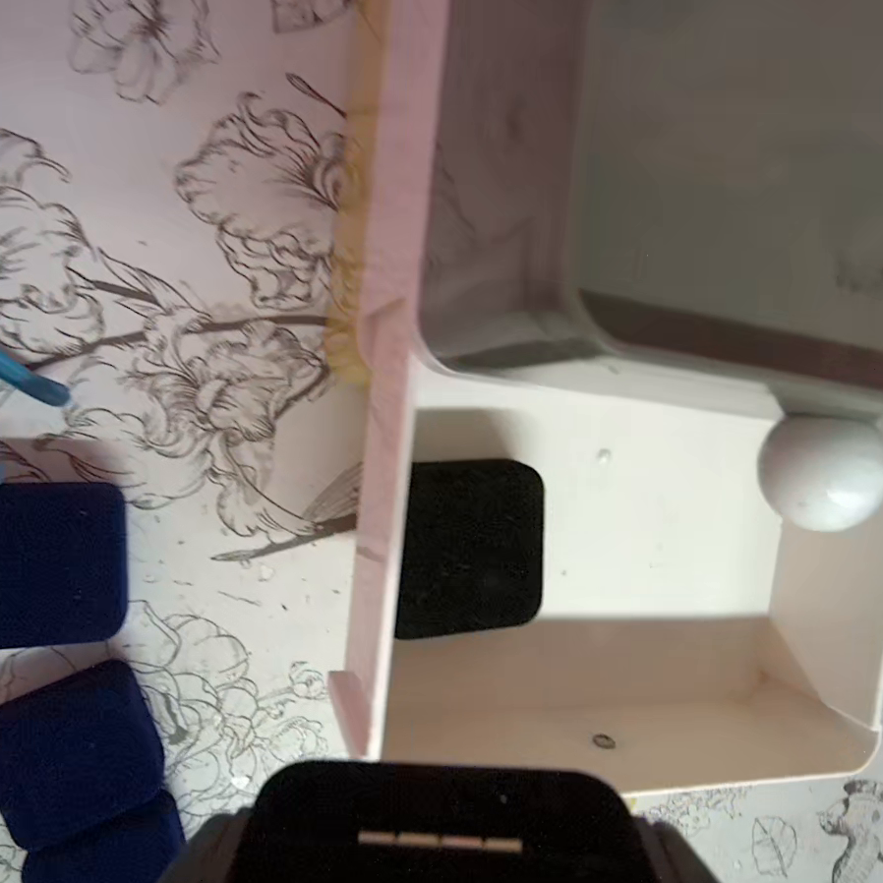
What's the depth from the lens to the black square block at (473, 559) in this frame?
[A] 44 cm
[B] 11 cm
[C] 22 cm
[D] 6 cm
[C]
